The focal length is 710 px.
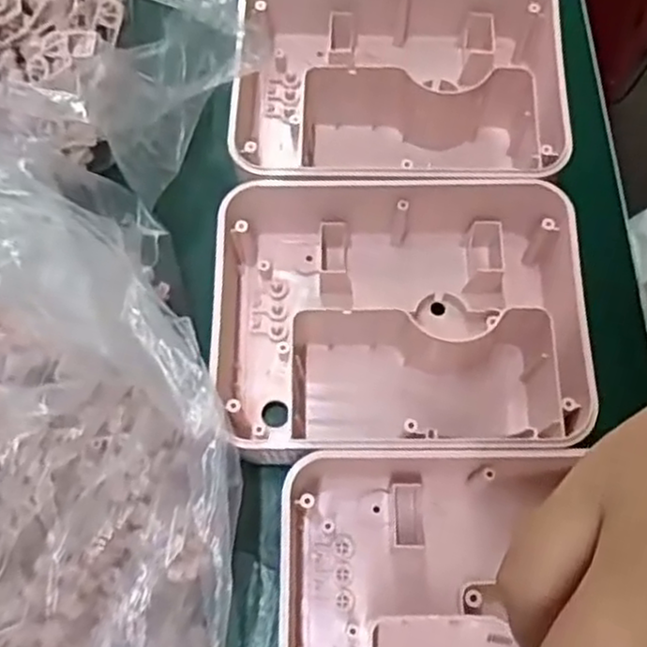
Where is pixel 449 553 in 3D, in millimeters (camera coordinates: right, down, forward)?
(45, 81, 247)

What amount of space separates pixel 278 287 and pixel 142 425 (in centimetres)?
7.7

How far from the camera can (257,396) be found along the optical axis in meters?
0.266

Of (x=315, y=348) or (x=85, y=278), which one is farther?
(x=315, y=348)

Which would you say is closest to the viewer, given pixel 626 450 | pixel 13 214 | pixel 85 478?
pixel 626 450

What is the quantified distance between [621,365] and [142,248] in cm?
19.5

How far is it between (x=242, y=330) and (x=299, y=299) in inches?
1.00

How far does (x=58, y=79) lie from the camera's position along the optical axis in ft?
0.952

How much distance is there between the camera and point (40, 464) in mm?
227

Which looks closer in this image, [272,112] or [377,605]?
[377,605]

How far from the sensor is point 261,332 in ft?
0.902

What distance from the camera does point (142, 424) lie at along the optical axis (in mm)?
245

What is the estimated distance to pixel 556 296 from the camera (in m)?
0.254

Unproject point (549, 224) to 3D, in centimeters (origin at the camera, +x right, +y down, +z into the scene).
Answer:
(8.3, -3.6, 26.0)

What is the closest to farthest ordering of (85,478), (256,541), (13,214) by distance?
(13,214), (85,478), (256,541)

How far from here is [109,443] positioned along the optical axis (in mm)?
239

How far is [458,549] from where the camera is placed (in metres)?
0.248

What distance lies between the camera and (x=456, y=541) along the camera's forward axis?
24.9cm

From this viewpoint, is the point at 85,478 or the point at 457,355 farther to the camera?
the point at 457,355

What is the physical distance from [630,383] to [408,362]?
0.300ft

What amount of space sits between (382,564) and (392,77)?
0.183 metres

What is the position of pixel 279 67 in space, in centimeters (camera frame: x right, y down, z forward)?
(-1.9, -11.4, 31.9)

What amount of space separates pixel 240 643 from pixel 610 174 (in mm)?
247
